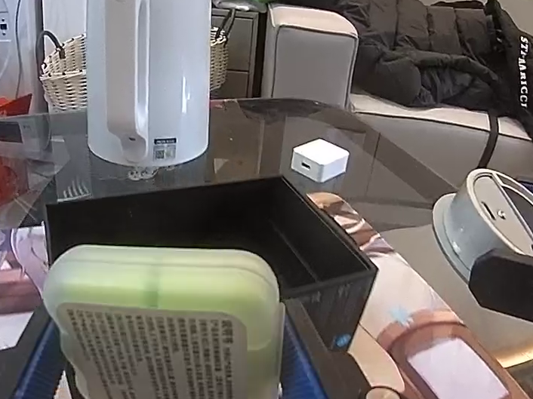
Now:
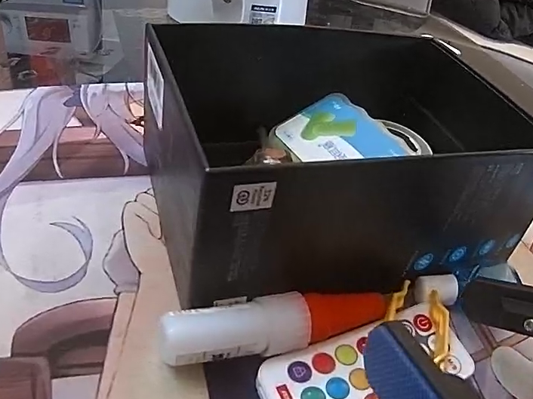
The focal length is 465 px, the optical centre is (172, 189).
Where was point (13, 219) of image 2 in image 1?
out of view
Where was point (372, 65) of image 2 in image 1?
[229, 206]
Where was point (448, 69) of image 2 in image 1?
[293, 202]
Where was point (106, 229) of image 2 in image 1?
hidden
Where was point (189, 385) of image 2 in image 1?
out of view
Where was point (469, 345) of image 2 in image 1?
out of view
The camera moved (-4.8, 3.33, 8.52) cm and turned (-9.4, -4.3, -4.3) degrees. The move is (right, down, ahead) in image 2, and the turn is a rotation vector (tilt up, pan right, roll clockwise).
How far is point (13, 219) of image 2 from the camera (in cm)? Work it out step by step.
In image 1: out of view, so can't triangulate
Depth by eye ≈ 20.8 cm
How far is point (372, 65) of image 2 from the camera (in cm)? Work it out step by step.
In image 1: (229, 206)
Lens distortion: too large to triangulate
Depth by eye ≈ 24.1 cm
